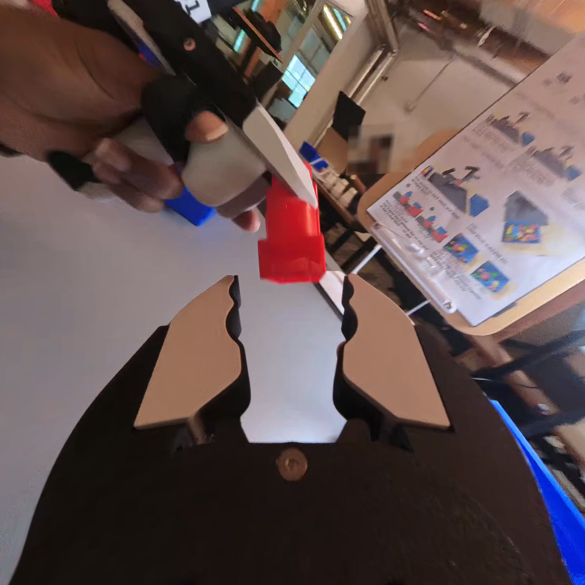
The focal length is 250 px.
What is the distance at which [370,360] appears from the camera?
77mm

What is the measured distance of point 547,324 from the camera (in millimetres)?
1765

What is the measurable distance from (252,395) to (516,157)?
1.825 feet

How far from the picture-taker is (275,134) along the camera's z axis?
0.403 feet

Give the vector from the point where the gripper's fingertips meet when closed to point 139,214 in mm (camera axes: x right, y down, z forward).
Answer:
(-195, -90, 169)

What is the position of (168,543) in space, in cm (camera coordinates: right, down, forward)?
(-2.0, 4.1, 4.0)

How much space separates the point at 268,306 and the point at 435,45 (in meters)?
5.622

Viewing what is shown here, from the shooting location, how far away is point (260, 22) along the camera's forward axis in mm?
2482

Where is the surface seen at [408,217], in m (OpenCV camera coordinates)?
(0.217, -0.141, 0.460)

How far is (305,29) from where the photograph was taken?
4.417 meters

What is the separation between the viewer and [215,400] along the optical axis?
6.5cm

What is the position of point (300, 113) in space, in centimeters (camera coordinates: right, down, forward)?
(15.7, -347.7, 475.9)

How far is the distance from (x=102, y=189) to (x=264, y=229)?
1.268 ft

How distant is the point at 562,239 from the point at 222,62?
52.6 centimetres

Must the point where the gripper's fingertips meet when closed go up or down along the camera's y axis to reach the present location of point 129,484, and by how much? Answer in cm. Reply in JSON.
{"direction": "down", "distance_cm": 4.7}

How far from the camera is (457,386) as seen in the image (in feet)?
0.229

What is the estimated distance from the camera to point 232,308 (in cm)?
10.0

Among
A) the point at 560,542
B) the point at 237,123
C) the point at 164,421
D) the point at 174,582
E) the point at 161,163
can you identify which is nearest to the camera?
the point at 174,582

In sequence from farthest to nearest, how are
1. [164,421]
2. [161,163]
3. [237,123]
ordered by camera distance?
[161,163], [237,123], [164,421]

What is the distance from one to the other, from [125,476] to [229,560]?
0.092 feet

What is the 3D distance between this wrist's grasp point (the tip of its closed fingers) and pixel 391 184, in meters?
0.434

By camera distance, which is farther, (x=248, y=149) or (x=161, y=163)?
(x=161, y=163)

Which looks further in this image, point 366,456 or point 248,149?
point 248,149

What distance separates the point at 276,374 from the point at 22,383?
0.205 metres

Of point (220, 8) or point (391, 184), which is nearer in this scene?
point (220, 8)

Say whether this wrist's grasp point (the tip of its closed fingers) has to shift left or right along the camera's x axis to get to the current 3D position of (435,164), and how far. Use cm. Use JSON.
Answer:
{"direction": "right", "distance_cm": 26.4}

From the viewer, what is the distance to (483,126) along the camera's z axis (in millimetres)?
432
